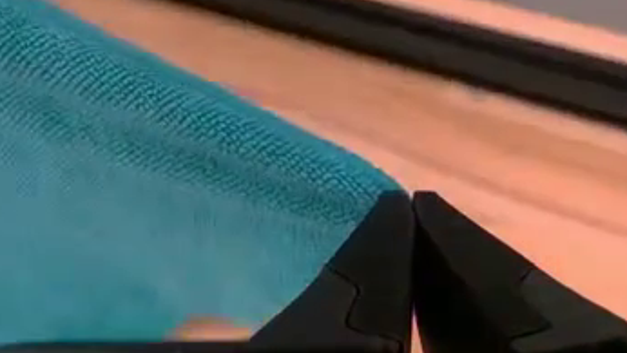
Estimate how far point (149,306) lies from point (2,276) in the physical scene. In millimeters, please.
63 mm.
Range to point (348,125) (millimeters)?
251 mm.
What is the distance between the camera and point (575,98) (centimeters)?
22.2 cm.
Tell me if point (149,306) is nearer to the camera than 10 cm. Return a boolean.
False
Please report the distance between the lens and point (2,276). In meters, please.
0.250 m.
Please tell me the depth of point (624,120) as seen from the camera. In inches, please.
8.6 in.
